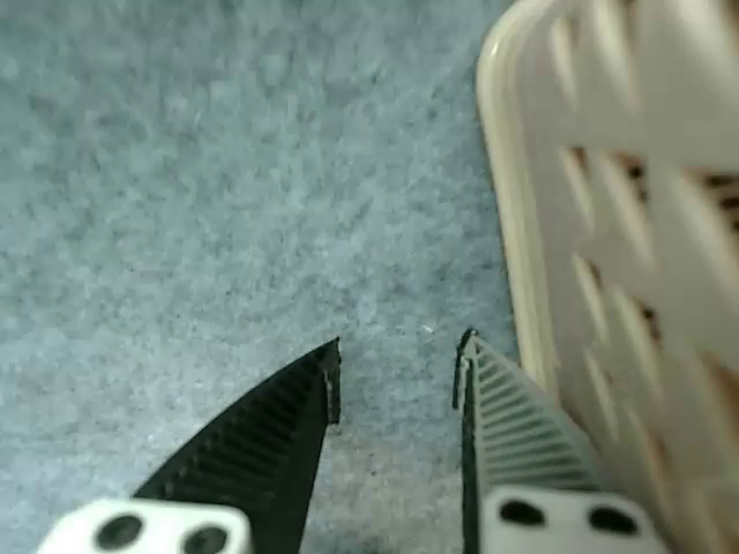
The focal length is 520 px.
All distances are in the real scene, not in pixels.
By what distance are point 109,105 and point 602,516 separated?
12.7 centimetres

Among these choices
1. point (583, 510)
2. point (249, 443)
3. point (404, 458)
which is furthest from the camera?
point (404, 458)

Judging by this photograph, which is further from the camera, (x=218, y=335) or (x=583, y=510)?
(x=218, y=335)

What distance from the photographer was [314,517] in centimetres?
15.2

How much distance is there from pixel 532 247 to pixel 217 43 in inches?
3.29

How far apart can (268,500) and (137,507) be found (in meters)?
0.019

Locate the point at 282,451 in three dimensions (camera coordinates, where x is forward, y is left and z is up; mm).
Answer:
(96, 16, -32)

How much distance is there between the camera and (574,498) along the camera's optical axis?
0.076 metres

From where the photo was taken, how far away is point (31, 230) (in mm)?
131

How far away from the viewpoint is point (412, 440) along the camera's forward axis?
0.142m

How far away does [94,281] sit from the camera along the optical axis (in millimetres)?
134

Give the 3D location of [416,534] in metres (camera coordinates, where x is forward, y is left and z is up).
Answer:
(0.151, -0.014, -0.074)

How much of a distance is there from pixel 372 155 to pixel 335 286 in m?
0.033

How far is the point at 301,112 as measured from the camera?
0.117m

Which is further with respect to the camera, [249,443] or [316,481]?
[316,481]

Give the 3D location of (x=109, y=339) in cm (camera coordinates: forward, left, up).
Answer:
(13.9, 6.9, -1.7)

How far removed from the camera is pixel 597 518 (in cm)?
7.5

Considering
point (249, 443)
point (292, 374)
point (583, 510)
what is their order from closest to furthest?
point (583, 510) → point (249, 443) → point (292, 374)

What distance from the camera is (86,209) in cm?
12.8

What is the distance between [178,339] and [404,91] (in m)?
0.085

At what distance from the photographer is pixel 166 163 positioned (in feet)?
0.404

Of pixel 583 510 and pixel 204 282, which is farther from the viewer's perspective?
pixel 204 282
